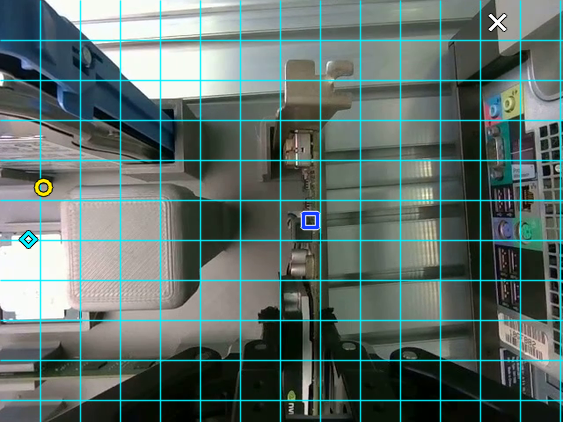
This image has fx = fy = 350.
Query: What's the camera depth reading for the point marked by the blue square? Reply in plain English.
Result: The distance from the camera to the point marked by the blue square is 6.0 inches.
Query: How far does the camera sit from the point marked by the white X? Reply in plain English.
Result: The point marked by the white X appears at a camera distance of 6.6 inches.
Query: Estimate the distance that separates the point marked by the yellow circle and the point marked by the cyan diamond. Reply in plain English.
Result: The straight-line distance between the point marked by the yellow circle and the point marked by the cyan diamond is 1.3 inches.
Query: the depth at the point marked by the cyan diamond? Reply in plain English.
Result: The depth of the point marked by the cyan diamond is 7.8 inches.
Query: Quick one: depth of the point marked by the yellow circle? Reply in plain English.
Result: The photo places the point marked by the yellow circle at a depth of 8.3 inches.
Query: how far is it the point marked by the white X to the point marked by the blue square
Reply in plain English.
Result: The segment joining the point marked by the white X and the point marked by the blue square has a length of 5.3 inches.
